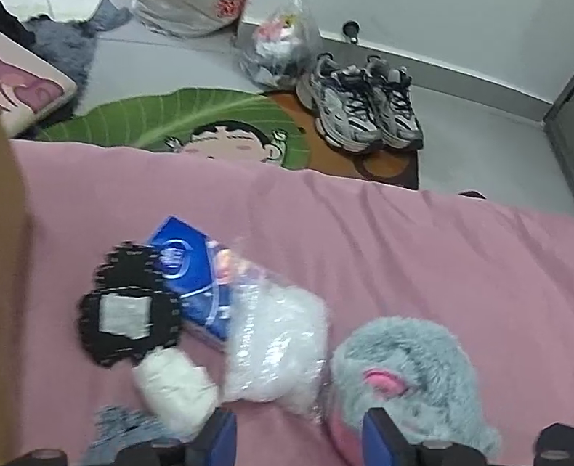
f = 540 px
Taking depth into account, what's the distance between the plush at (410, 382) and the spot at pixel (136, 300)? A string stretched from the plush at (410, 382) to the spot at pixel (136, 300) would measure 13.7 centimeters.
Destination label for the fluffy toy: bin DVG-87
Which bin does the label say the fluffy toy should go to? Bin DVG-87
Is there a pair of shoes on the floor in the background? Yes, there is.
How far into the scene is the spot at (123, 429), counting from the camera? The estimated depth of the spot at (123, 429) from the camera is 22.1 centimeters.
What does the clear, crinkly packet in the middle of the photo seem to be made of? Clear plastic
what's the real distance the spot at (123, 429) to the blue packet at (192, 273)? The spot at (123, 429) and the blue packet at (192, 273) are 9.2 centimeters apart.
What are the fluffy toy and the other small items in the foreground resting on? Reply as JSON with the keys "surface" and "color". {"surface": "cloth", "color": "pink"}
